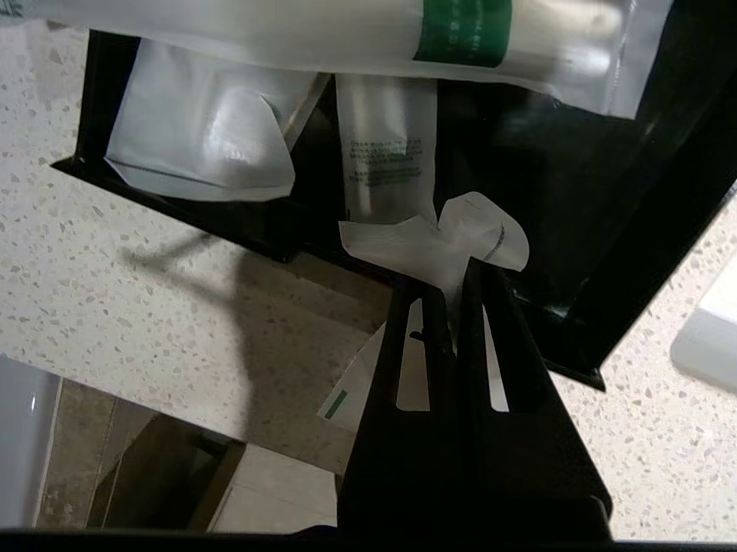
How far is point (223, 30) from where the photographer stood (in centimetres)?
13.9

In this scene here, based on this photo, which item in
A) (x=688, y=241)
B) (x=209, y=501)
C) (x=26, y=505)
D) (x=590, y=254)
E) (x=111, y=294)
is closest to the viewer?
(x=688, y=241)

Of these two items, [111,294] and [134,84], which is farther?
[111,294]

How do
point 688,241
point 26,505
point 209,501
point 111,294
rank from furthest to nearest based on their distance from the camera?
1. point 209,501
2. point 26,505
3. point 111,294
4. point 688,241

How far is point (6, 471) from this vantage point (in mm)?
620

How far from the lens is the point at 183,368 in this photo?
251mm

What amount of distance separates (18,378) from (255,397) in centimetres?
43.5

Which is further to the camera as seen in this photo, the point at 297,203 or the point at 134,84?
the point at 297,203

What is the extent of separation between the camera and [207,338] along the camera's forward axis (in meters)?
0.244

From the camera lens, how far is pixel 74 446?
0.616 m

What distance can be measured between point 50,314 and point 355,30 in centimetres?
19.9

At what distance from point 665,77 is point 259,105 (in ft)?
0.476

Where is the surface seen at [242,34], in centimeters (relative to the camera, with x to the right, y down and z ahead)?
(-3.4, -6.7, 14.1)

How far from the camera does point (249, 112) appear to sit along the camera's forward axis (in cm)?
17.7

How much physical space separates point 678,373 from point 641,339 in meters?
0.028

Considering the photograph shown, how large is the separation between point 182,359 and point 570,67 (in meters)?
0.211

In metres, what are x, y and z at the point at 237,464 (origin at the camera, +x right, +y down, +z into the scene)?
(-0.325, 0.472, 1.267)

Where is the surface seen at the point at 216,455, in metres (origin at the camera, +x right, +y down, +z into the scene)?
(-0.383, 0.455, 1.284)

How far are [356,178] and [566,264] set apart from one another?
94 mm

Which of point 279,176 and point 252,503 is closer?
point 279,176

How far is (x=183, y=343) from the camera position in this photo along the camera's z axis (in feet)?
0.807

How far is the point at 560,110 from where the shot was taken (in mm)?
182

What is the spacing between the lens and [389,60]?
0.152 m
